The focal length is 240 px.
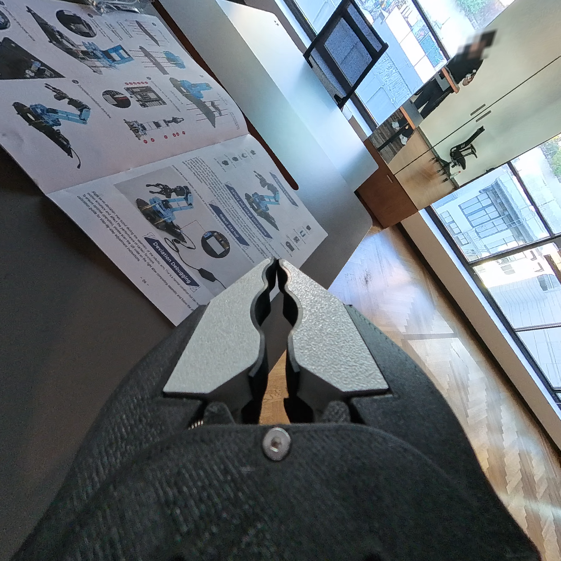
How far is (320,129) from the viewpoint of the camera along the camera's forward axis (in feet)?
4.538

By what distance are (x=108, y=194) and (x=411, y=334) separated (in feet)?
9.175

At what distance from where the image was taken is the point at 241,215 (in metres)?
0.315

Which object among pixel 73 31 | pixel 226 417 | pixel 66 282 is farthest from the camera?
pixel 73 31

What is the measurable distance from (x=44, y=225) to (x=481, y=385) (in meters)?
4.239

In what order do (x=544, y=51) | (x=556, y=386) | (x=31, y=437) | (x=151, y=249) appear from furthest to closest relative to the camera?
(x=556, y=386) → (x=544, y=51) → (x=151, y=249) → (x=31, y=437)

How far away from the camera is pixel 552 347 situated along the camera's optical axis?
3.239 m

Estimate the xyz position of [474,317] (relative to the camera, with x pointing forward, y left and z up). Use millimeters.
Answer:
(3251, -2686, -515)

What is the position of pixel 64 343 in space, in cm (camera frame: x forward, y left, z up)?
(17.6, 16.1, -4.7)

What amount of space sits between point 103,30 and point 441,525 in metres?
0.490

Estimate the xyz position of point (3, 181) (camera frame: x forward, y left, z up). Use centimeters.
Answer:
(18.7, 22.0, 7.9)

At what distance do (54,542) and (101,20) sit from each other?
48.1cm

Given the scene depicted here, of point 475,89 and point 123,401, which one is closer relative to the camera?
point 123,401

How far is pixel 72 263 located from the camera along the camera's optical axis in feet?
0.639

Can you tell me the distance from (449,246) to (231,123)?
12.087 feet

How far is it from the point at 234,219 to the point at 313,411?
27.0cm

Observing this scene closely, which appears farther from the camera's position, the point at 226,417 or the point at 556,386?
the point at 556,386

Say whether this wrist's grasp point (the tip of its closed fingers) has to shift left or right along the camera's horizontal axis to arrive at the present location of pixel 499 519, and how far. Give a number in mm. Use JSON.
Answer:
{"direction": "right", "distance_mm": 42}

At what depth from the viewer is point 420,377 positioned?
0.223 feet

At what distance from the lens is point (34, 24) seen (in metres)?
0.242

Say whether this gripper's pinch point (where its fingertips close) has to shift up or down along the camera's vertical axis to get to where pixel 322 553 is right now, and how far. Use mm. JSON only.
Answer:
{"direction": "down", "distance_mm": 56}

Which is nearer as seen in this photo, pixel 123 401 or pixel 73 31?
pixel 123 401

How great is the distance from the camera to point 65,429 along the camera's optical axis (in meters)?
0.162

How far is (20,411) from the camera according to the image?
153 millimetres

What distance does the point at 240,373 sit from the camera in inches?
2.72

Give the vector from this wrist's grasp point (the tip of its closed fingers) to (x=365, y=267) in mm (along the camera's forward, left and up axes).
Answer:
(2239, -870, 119)

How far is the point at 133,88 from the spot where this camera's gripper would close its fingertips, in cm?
29.8
